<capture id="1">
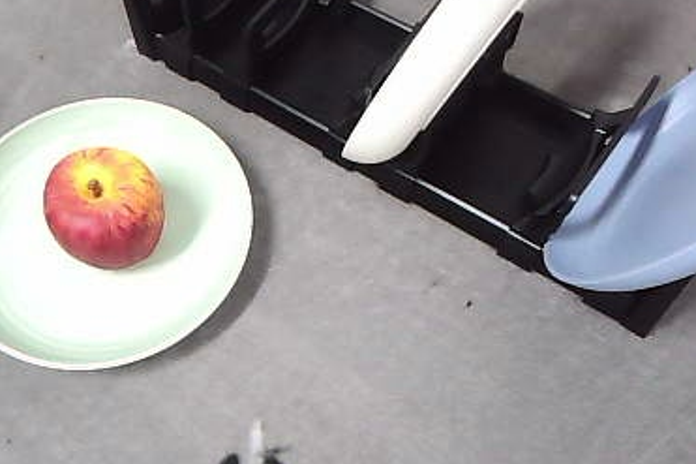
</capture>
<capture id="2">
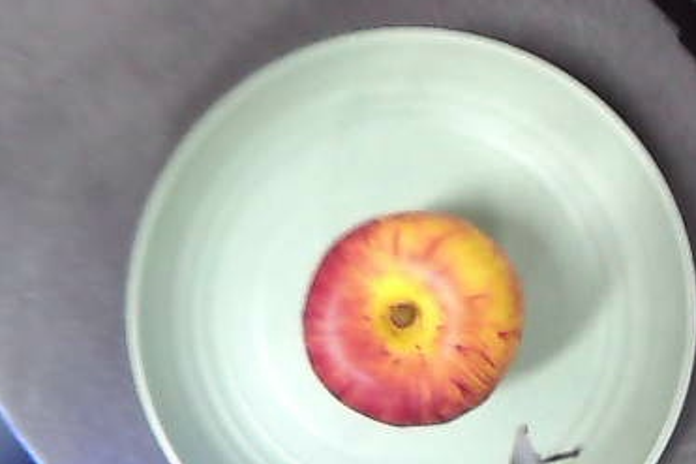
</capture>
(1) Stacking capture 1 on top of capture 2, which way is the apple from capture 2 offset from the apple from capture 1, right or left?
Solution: Right.
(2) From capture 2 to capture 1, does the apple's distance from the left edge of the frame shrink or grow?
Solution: Shrink.
